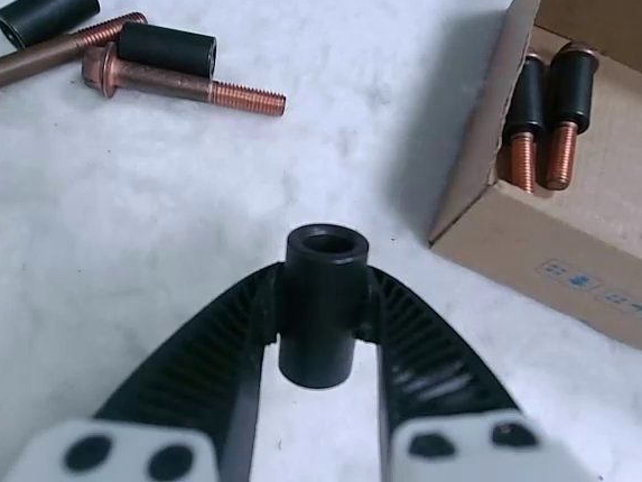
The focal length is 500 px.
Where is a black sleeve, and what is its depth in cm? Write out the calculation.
Pixel: (326, 320)
Opposite edges: (327, 224), (327, 388)
Size in pixels = 388 - 224 = 164 px
Physical size ≈ 4.1 cm
Distance from the camera = focal length · physical size / size in pixels = 500 · 4.1 / 164 = 12.5 cm
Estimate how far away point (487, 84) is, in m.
0.223
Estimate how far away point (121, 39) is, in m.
0.184
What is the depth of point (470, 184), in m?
0.166
